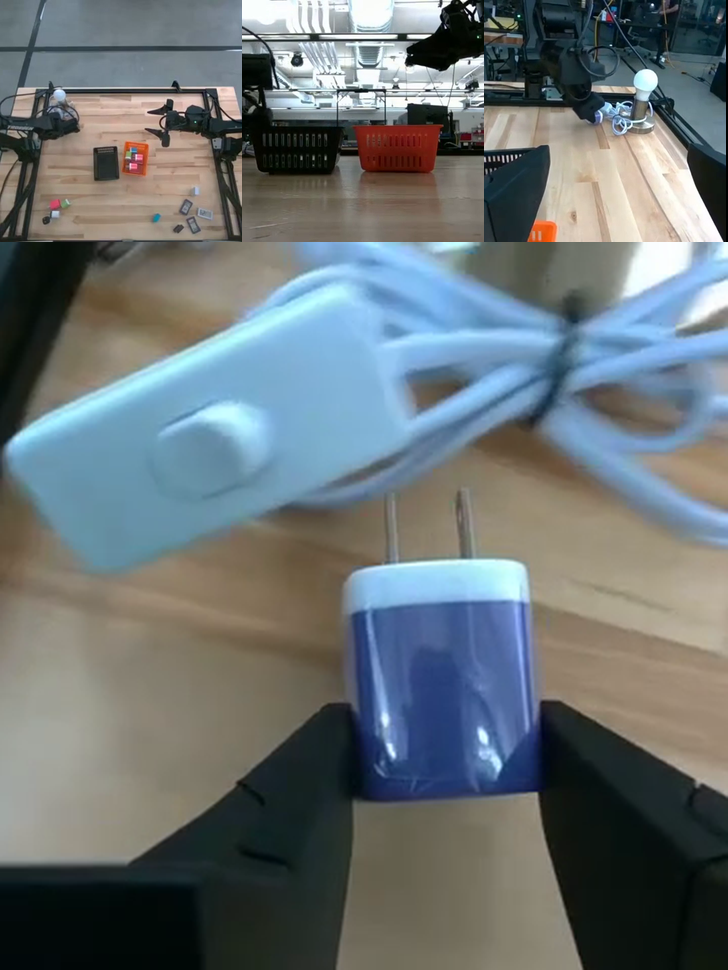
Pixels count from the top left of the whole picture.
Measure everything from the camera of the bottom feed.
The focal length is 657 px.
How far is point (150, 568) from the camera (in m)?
0.129
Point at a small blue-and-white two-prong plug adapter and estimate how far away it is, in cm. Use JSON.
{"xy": [442, 679], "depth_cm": 9.4}
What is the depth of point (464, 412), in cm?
11.4
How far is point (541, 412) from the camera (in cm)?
11.6
